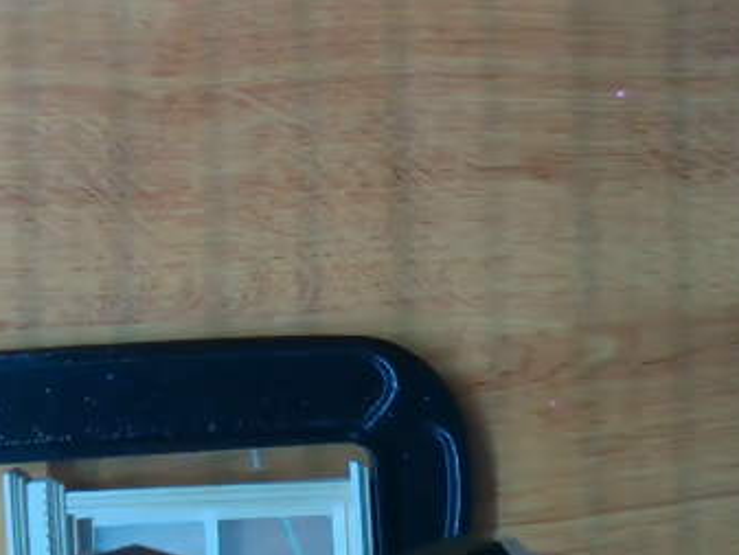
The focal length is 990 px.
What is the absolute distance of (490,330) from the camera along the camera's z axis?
431 millimetres

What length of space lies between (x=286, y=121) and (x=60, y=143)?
0.319 ft

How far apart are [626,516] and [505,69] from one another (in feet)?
0.66

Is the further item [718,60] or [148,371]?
[718,60]

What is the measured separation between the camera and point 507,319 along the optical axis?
0.43 meters

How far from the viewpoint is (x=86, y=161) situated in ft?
1.37

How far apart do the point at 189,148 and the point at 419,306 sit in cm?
12.0

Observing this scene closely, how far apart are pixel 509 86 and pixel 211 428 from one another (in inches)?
7.65

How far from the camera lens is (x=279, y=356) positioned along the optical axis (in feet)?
1.35

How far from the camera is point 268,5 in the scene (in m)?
0.42

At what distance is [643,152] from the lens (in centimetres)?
43.7

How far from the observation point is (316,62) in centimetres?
42.6

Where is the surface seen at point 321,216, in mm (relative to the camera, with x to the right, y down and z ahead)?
(-21, -27, 426)

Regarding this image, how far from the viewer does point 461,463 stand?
16.37 inches

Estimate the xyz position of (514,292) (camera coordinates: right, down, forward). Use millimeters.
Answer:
(62, 7, 432)

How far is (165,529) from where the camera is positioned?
0.42 m

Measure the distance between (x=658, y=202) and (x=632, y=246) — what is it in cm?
2.2

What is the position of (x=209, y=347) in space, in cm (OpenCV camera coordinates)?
(-6.7, 2.9, 41.2)

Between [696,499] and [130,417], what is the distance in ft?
0.81

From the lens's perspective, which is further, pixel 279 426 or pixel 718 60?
pixel 718 60
